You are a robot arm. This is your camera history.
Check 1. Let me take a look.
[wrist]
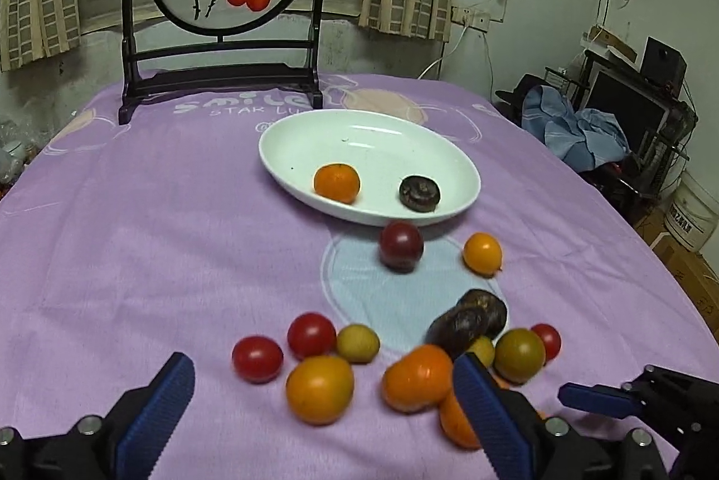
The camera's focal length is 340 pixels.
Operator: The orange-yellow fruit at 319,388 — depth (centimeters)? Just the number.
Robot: 17.0
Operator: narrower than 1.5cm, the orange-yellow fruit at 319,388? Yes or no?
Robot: No
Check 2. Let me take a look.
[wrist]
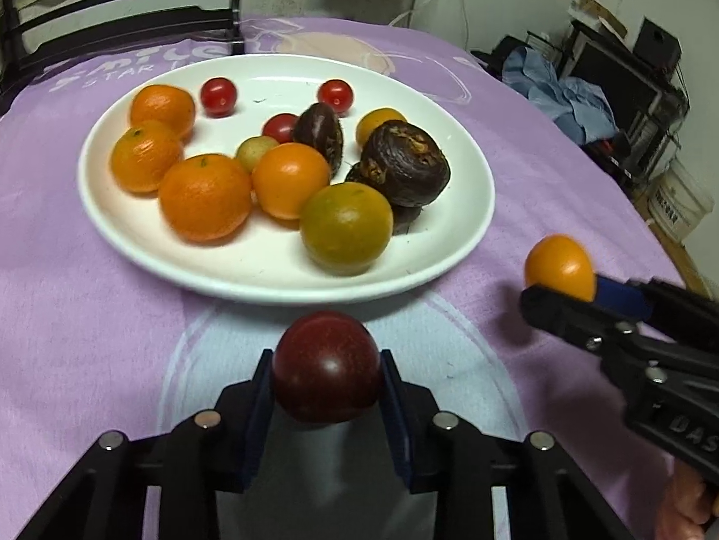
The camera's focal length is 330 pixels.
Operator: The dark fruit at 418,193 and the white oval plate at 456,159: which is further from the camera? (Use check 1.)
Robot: white oval plate
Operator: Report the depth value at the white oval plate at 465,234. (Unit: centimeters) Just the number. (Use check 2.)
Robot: 15.3
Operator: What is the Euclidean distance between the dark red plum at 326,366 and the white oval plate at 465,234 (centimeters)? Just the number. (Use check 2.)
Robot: 10.2
